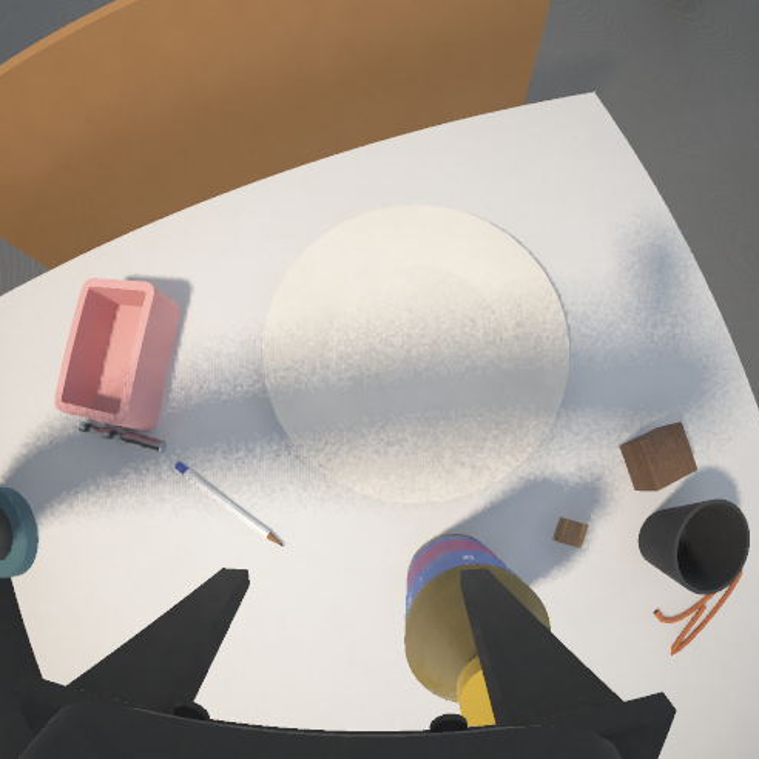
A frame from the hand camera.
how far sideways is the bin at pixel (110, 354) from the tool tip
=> Best guess: 24.0 cm to the left.
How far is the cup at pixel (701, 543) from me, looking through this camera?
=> About 31.2 cm from the camera.
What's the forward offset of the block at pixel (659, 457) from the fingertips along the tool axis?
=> 20.1 cm along the approach axis.
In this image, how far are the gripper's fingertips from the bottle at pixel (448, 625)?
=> About 8.9 cm straight-line.
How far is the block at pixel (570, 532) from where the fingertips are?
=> I estimate 26.8 cm.
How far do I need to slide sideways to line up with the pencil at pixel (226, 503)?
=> Looks like 11.6 cm to the left.
